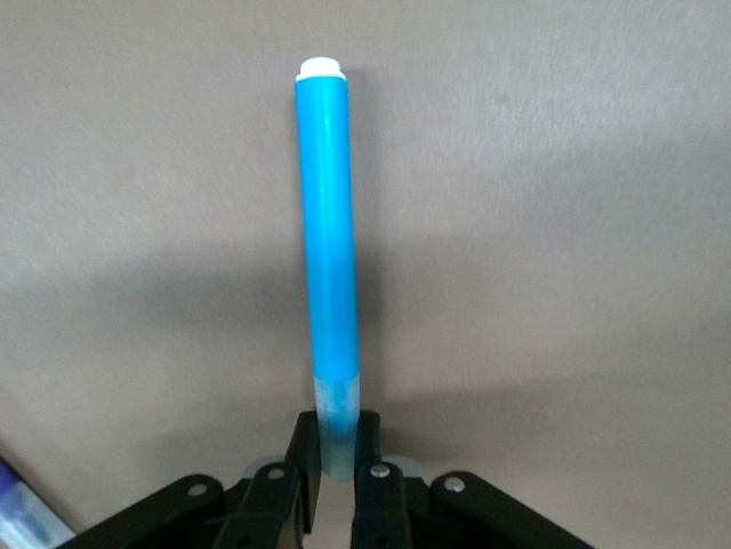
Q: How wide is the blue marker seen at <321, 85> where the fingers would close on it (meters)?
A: It's about 0.014 m across.
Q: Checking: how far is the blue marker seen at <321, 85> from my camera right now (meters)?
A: Maybe 0.115 m.
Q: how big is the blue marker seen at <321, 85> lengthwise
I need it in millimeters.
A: My estimate is 128 mm.
